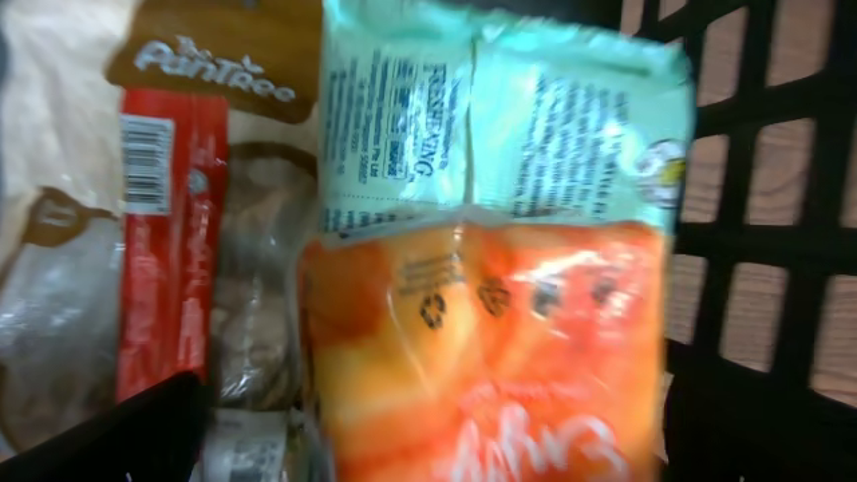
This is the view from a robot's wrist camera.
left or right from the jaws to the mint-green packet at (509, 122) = right
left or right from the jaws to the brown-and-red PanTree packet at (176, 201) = left
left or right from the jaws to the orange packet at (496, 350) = right
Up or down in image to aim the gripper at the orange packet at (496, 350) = up
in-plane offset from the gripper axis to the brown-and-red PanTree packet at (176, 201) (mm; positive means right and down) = [-85, -20]
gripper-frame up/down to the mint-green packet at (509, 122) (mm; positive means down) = -57
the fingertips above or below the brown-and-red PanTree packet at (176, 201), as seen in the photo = below
